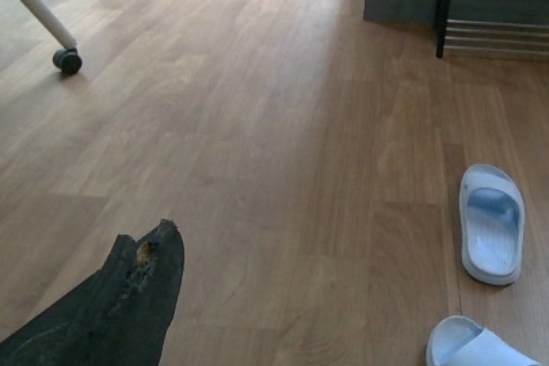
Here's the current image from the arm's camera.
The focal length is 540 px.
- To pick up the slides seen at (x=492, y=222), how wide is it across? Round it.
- Roughly 9cm
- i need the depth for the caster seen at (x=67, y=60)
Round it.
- Roughly 123cm
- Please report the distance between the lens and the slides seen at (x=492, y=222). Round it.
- Roughly 81cm
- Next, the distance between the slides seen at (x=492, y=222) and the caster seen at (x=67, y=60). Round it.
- Roughly 100cm
